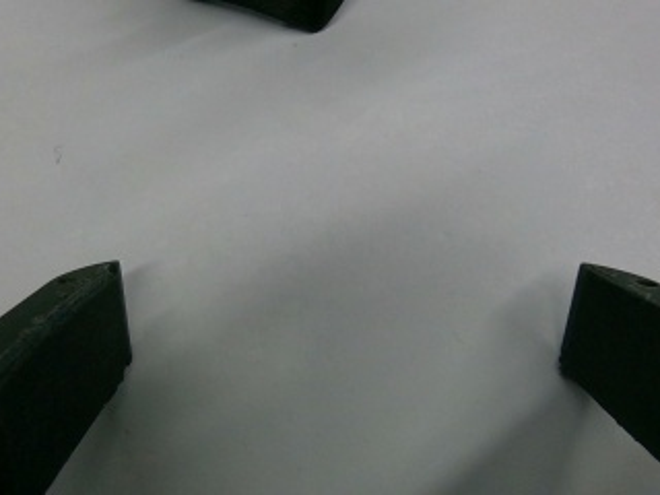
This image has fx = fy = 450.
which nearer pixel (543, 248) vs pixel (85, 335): Pixel (85, 335).
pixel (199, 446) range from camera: 89 mm.
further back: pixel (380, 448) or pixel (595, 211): Pixel (595, 211).
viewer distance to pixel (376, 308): 104 mm.
